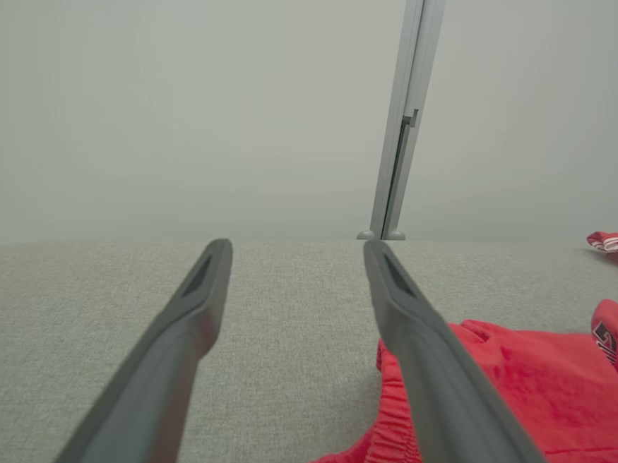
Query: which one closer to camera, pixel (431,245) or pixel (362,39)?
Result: pixel (431,245)
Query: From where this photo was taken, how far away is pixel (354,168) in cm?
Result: 69.8
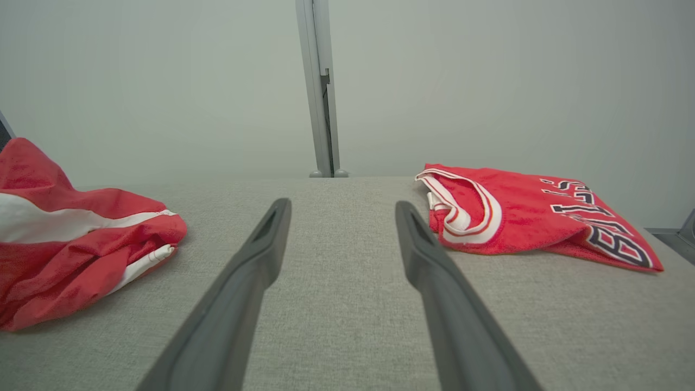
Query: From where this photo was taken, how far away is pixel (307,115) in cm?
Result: 65.7
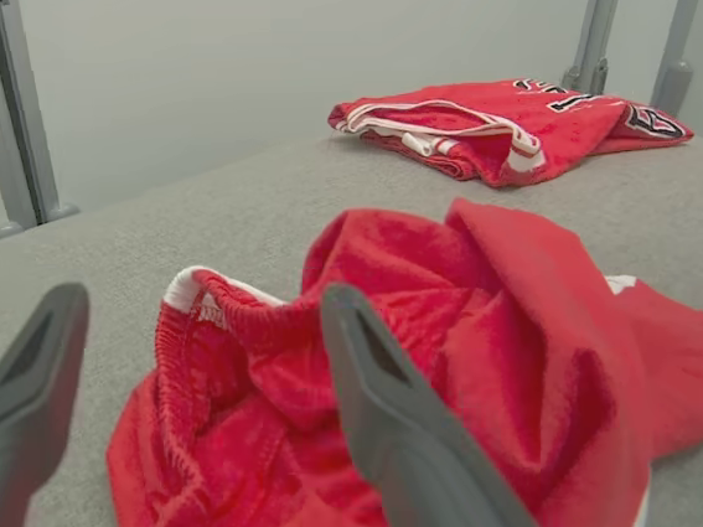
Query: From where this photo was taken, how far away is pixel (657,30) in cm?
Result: 116.7
